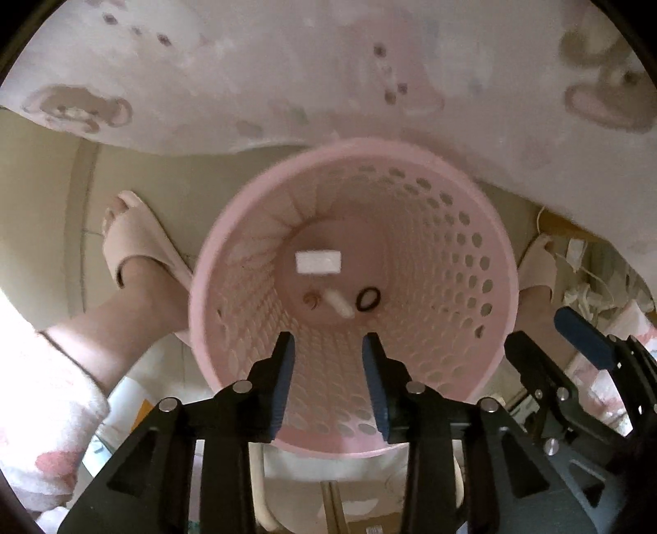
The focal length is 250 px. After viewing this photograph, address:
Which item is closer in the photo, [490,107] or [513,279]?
[490,107]

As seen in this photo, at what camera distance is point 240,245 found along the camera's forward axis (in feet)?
0.53

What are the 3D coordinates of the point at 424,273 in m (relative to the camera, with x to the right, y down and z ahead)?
(0.117, -0.001, 0.286)

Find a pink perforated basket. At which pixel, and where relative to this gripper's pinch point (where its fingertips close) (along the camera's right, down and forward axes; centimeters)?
(498, 263), offset (13.2, -4.3, 3.0)

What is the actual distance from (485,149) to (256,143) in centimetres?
19.0

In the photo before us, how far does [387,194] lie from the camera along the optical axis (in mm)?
202

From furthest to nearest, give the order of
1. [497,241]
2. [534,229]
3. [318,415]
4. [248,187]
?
[534,229], [318,415], [497,241], [248,187]

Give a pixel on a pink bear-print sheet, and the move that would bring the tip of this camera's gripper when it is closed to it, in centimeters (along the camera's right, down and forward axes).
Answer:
[328, 74], offset (0.1, -12.7, -4.1)

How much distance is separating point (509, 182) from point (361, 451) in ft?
0.79

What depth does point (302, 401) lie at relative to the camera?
0.22 meters

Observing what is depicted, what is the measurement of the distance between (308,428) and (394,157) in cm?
21.9

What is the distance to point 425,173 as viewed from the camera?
0.466 ft

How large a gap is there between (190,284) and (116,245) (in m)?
0.13

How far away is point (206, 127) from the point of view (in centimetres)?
16.8

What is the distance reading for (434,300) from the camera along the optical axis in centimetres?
26.9

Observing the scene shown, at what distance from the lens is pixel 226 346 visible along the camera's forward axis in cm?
17.0

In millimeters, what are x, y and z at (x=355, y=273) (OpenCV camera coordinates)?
(41, -2, 357)

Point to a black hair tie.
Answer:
[368,298]

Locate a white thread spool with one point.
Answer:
[340, 303]

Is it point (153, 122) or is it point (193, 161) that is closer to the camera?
point (153, 122)

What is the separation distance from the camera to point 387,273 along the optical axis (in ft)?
1.18
